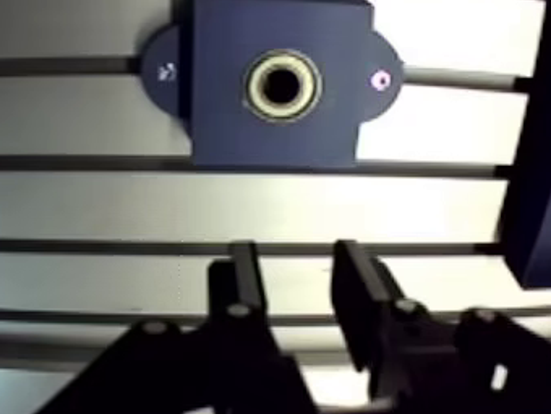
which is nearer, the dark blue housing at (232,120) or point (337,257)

point (337,257)

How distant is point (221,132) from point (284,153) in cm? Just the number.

3.0

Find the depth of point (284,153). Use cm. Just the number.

27.3

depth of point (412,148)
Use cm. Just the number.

30.9

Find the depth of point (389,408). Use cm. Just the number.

11.0

